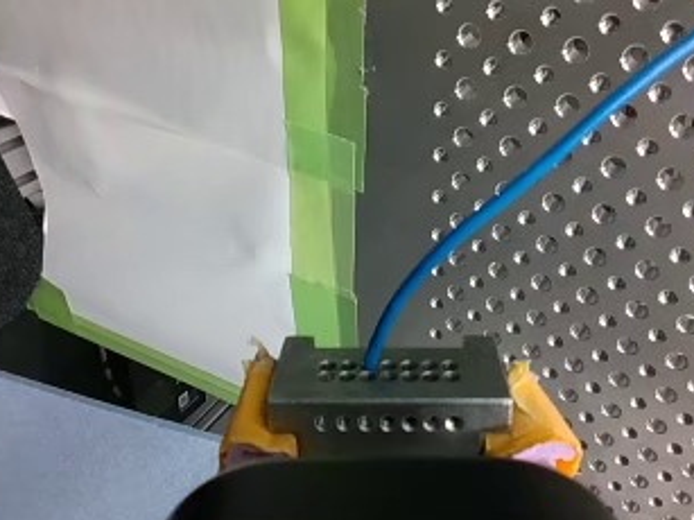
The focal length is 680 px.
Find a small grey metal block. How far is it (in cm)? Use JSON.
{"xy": [421, 408], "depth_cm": 11.4}
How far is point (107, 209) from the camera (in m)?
0.464
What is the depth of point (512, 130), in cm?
26.5
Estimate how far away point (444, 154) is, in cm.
29.1
